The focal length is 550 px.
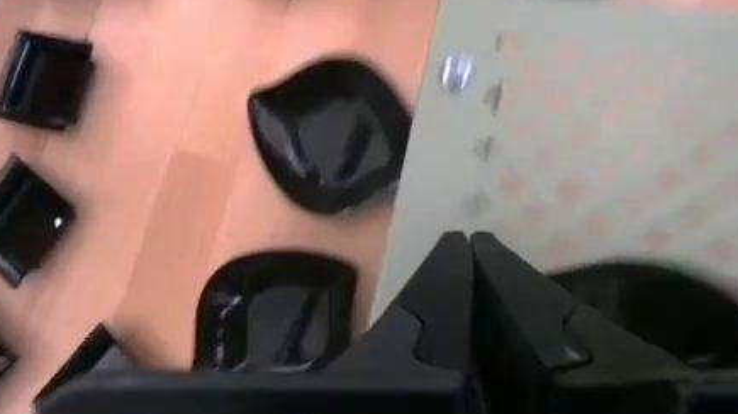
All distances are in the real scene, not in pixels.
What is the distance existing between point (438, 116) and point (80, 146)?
0.984 ft

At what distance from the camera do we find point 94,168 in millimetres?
367

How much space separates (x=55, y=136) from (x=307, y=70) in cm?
18.3

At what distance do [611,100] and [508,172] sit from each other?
0.113 ft

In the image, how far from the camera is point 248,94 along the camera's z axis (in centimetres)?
34.7

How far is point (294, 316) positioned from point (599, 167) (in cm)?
20.2

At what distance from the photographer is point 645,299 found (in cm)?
13.3

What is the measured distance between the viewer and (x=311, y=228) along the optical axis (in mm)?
325

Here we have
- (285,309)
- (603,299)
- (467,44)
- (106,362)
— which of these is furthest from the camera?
(106,362)

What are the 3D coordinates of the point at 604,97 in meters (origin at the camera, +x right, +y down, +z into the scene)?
(0.065, -0.030, 0.145)

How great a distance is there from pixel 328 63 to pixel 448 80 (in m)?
0.180

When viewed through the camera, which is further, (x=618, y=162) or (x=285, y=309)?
(x=285, y=309)

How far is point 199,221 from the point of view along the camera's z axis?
344 millimetres

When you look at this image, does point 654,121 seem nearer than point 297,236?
Yes

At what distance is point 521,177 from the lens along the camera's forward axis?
14.9 cm

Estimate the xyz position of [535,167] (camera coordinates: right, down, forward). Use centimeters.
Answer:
(4.6, -1.1, 14.8)

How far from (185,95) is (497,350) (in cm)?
32.3

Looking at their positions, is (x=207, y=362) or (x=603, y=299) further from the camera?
(x=207, y=362)

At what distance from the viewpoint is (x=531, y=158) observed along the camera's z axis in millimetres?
149

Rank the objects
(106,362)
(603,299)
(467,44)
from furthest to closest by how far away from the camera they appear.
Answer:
(106,362) → (467,44) → (603,299)

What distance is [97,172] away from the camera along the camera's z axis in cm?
36.6

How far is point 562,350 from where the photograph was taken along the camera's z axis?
62mm

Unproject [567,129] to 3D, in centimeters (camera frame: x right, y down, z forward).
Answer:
(5.5, -2.1, 14.7)
